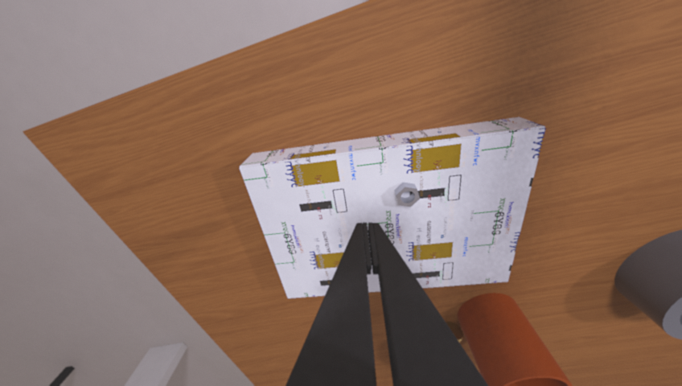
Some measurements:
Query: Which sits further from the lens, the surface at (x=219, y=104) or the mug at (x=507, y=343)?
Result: mug at (x=507, y=343)
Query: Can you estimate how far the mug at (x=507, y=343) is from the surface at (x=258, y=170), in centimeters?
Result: 28.2
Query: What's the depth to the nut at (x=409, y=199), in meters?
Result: 0.191
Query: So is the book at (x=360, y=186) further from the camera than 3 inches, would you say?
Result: yes
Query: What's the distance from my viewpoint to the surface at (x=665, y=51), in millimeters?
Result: 168
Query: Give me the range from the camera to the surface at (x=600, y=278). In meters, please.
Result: 0.271
